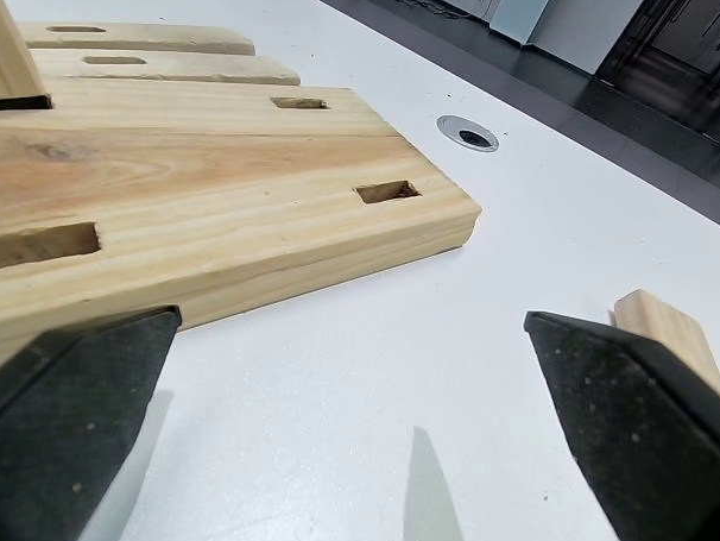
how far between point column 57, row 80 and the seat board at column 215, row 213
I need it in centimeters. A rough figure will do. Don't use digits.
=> eleven centimetres
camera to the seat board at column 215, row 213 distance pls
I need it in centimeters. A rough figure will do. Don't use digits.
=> thirteen centimetres
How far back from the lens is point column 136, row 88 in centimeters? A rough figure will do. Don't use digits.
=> seventeen centimetres
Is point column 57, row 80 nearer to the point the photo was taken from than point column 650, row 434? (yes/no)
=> no
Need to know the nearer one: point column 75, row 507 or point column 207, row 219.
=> point column 75, row 507
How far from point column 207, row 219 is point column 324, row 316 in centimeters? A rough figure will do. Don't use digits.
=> six centimetres
